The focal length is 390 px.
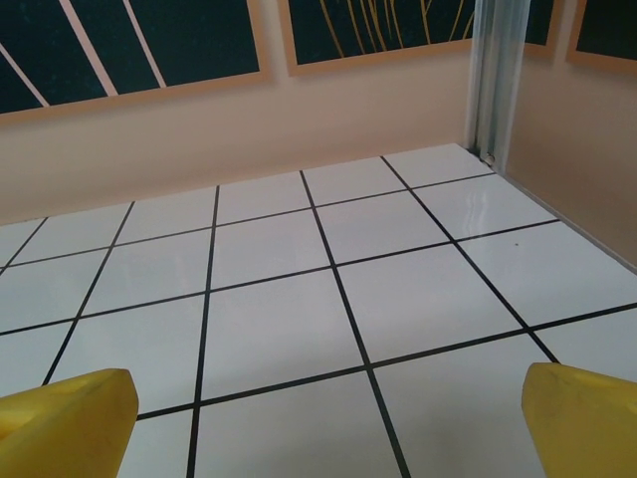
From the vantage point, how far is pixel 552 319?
240mm

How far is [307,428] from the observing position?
20.0cm

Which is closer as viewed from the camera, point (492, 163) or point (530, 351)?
point (530, 351)

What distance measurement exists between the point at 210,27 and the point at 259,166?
158 mm

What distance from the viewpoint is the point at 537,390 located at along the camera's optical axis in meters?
0.09

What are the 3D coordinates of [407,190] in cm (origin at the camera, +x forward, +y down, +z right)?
(39.9, -5.3, 9.1)

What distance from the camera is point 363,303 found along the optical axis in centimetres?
27.2

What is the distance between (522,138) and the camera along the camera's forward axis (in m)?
0.46

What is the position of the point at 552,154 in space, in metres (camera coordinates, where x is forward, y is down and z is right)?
(0.411, -0.093, 0.247)

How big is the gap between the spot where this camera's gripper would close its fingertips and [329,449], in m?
0.12

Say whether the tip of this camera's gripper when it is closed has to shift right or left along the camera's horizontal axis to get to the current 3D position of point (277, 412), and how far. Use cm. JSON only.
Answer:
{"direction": "left", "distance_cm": 2.4}

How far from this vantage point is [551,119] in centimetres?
40.5

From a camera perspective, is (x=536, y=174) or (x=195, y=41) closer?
(x=195, y=41)

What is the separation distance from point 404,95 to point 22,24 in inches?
16.09

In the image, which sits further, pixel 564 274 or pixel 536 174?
pixel 536 174

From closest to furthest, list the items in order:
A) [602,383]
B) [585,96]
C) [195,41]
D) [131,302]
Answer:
[602,383] < [131,302] < [585,96] < [195,41]

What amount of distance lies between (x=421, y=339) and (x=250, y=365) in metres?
0.11

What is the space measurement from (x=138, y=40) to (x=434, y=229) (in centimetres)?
35.5

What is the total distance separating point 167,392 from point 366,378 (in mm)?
117

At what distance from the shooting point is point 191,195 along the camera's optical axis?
1.484 feet

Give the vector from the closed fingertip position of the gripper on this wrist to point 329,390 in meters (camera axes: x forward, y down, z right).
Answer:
(0.124, 0.047, 0.004)

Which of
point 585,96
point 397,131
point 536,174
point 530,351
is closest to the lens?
point 530,351

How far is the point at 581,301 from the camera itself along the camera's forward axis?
24.9cm

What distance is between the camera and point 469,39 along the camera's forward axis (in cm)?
45.7

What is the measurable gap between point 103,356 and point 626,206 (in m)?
0.43

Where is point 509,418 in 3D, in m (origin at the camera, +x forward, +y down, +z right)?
(0.192, 0.086, 0.094)

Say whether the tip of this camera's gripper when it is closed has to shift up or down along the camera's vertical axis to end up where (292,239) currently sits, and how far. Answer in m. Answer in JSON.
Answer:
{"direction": "up", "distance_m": 0.038}
